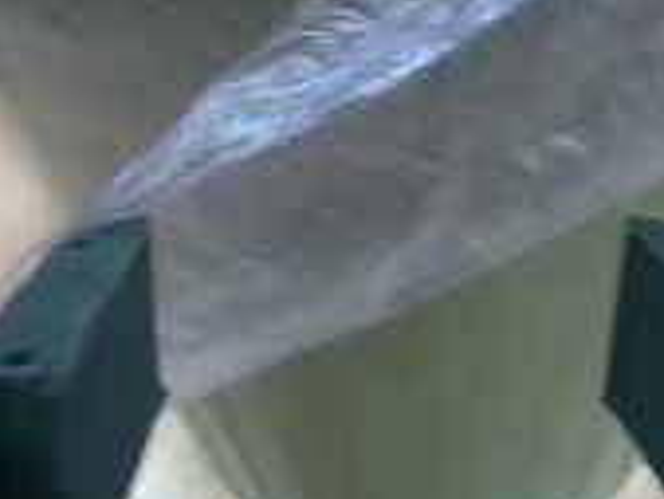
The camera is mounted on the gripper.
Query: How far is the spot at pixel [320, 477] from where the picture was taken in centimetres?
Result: The spot at pixel [320, 477] appears at a camera distance of 21.5 cm.
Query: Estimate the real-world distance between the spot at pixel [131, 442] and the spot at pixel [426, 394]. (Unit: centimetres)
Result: The distance of the spot at pixel [131, 442] from the spot at pixel [426, 394] is about 10.2 cm.
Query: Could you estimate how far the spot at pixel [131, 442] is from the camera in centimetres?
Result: The spot at pixel [131, 442] has a depth from the camera of 9.6 cm.
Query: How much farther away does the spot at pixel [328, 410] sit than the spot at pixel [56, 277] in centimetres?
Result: In this image, the spot at pixel [328, 410] is behind the spot at pixel [56, 277] by roughly 10.1 cm.
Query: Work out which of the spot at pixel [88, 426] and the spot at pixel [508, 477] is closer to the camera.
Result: Of the spot at pixel [88, 426] and the spot at pixel [508, 477], the lower depth value goes to the spot at pixel [88, 426].
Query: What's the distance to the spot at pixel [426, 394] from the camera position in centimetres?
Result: The spot at pixel [426, 394] is at a depth of 18.7 cm.
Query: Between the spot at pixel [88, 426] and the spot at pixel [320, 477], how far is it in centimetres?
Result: Measured in 3D, the distance from the spot at pixel [320, 477] to the spot at pixel [88, 426] is 14.2 cm.
